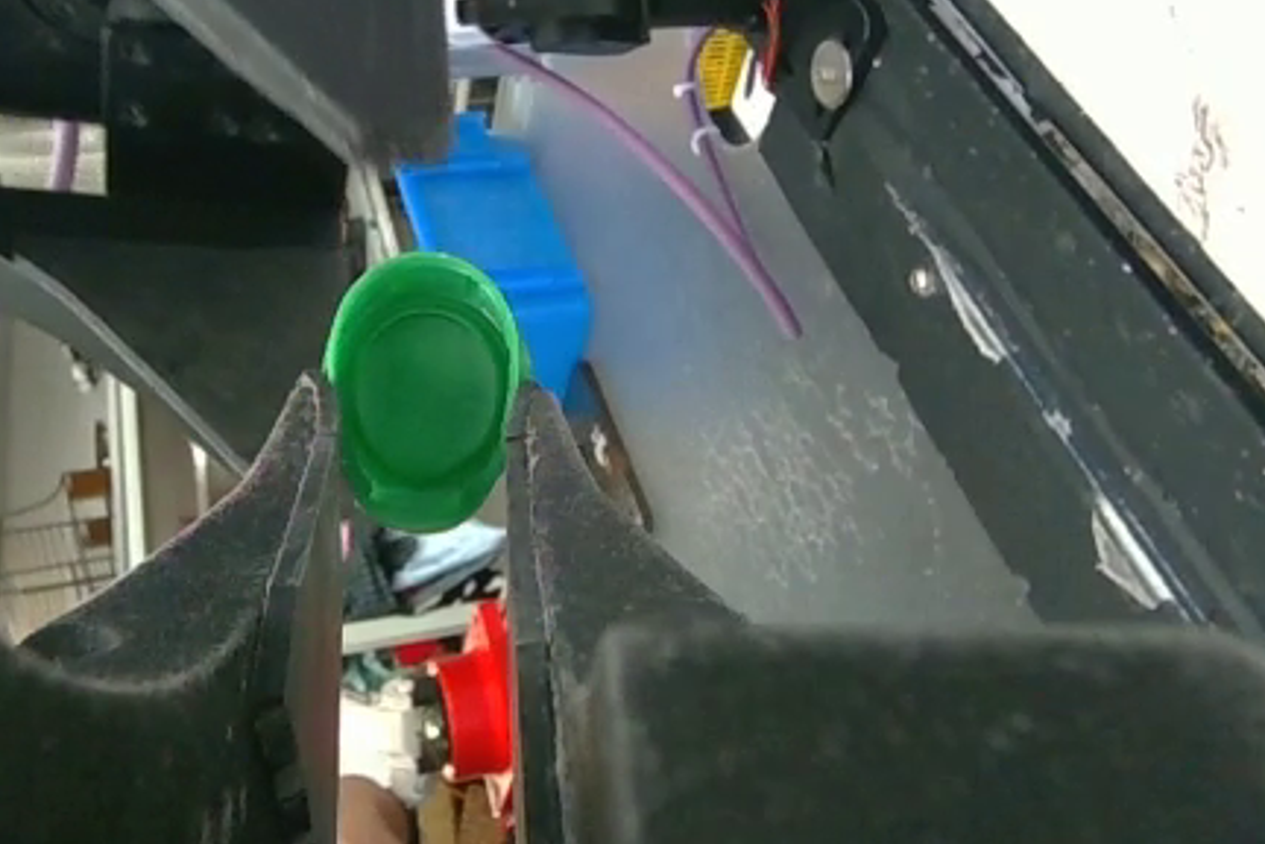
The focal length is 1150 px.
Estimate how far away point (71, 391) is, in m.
2.604
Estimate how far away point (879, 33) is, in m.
0.474
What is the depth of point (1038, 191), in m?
0.398
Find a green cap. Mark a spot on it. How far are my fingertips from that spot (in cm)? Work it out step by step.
Where the fingertips would meet: at (447, 405), depth ≈ 14.9 cm
Green cap: at (428, 364), depth ≈ 14.5 cm
Forward = object depth − fingertip depth = 14.5 − 14.9 = -0.4 cm
Right of the fingertips ≈ -0.2 cm
Down from the fingertips ≈ -0.6 cm
Total distance = √(forward² + right² + down²) = √((-0.4)² + (-0.2)² + (-0.6)²) = 0.7 cm
